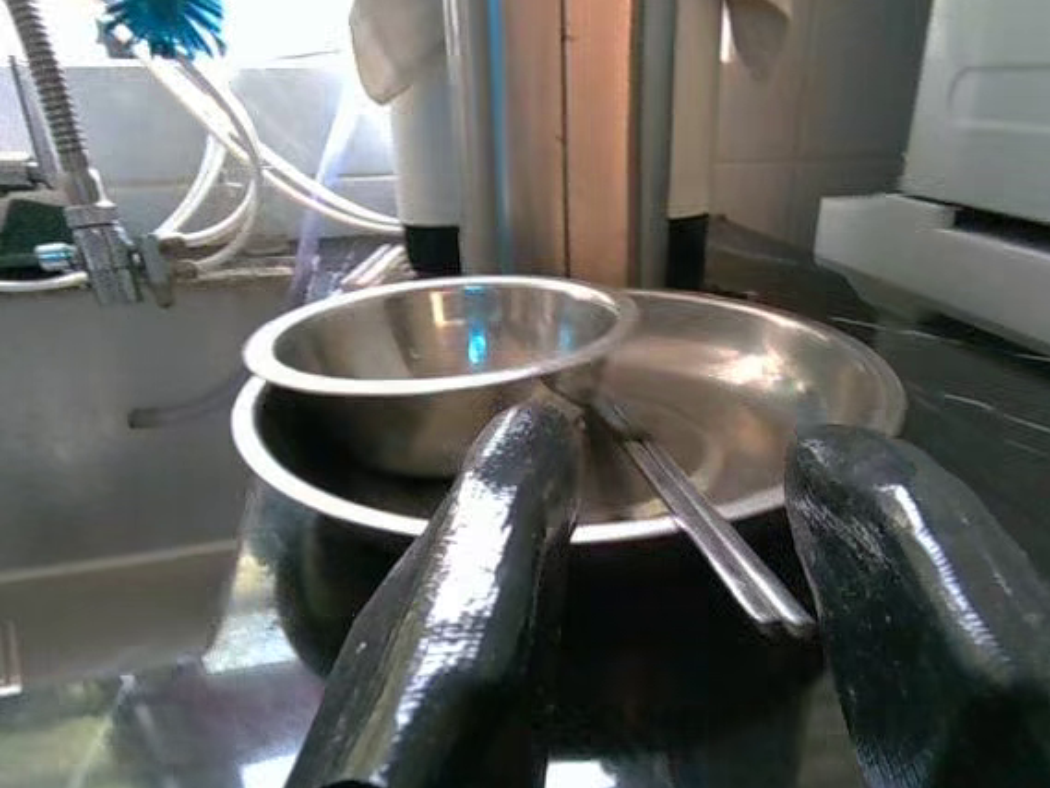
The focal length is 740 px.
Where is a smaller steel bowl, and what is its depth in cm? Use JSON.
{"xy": [403, 366], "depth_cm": 26.0}
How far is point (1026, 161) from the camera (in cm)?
40.3
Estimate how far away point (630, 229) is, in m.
0.395
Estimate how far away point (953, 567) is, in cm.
6.3
